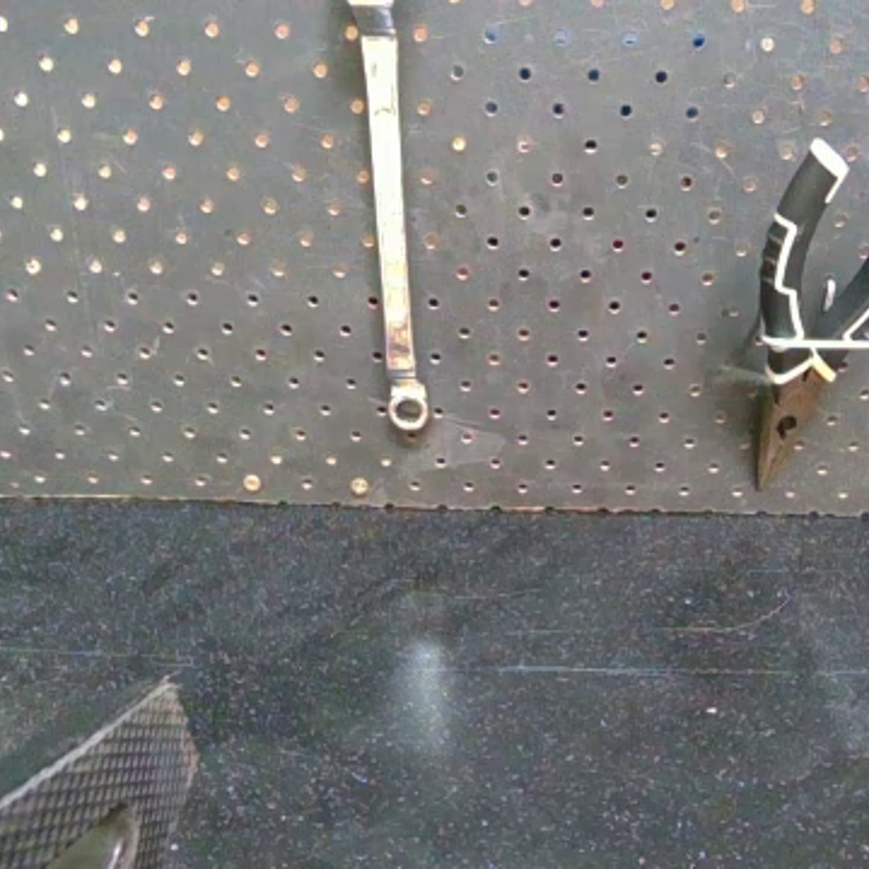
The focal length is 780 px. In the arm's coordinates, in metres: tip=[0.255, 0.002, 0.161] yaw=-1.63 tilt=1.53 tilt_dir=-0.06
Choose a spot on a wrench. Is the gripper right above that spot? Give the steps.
Wrench: pixel (385, 218)
Spot straight below the gripper: below the image
Offset right in the image ≈ -0.082 m
Offset up in the image ≈ 0.249 m
Image right, in the arm's axes = (cos(yaw), sin(yaw)) = (cos(-1.63), sin(-1.63)) = (-0.059, -0.998)
Image up, in the arm's axes = (-sin(yaw), cos(yaw)) = (0.998, -0.059)
Move = offset right × image right + offset up × image up = -0.082 × (-0.059, -0.998) + 0.249 × (0.998, -0.059) = (0.253, 0.067) m
Target = tip + move = (0.255, 0.002) + (0.253, 0.067) = (0.508, 0.069) m
Length of the move = √(0.253² + 0.067²) = 0.262 m
Lined up (within 0.02 m)? 0.262 ≥ 0.02, so no
